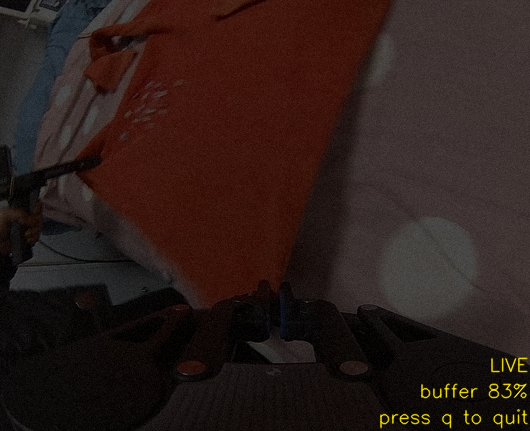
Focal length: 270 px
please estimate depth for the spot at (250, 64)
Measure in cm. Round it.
25
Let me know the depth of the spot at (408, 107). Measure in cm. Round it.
17
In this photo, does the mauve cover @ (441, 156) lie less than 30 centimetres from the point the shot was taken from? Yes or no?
Yes
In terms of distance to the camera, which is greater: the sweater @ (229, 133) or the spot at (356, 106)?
sweater @ (229, 133)
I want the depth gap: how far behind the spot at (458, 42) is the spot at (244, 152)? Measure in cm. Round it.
10
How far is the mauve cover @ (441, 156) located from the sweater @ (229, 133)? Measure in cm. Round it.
19
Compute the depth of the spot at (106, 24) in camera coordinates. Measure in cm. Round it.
55
